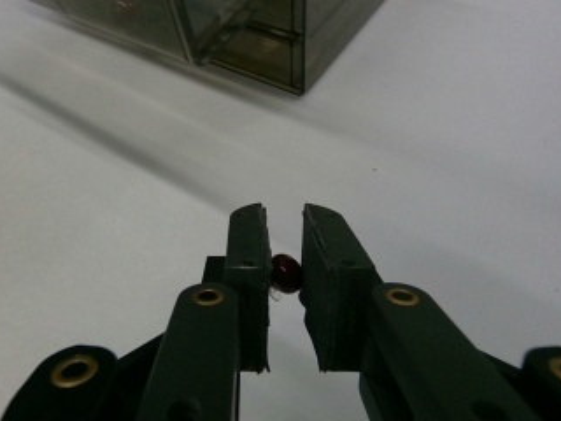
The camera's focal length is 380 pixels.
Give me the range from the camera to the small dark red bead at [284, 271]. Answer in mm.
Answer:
91 millimetres
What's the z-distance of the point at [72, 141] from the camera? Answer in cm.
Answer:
21.5 centimetres
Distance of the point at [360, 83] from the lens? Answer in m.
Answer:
0.228 metres
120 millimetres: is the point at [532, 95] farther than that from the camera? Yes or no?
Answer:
Yes
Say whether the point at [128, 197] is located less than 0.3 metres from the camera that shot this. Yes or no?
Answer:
Yes
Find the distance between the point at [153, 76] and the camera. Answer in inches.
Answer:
9.5 inches
